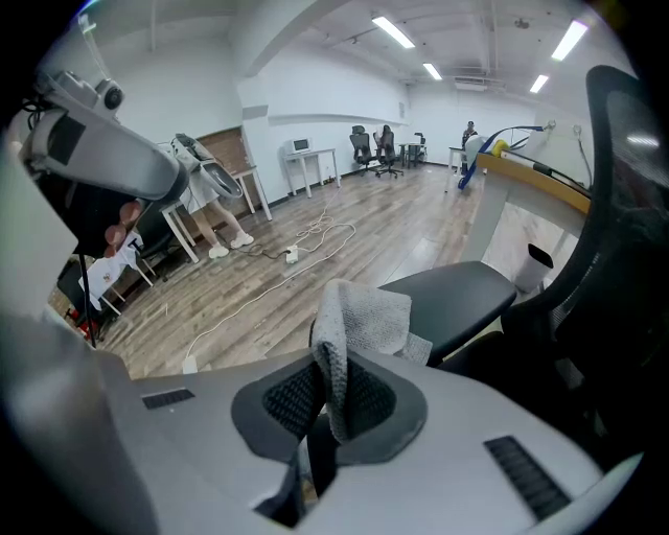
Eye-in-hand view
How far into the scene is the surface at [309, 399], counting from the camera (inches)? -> 3.1
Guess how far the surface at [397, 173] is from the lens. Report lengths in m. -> 3.383
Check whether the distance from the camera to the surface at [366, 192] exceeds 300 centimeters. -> No.
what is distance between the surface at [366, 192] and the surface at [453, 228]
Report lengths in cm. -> 155.1
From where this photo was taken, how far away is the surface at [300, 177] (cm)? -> 270.3
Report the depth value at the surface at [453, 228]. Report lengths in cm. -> 135.5
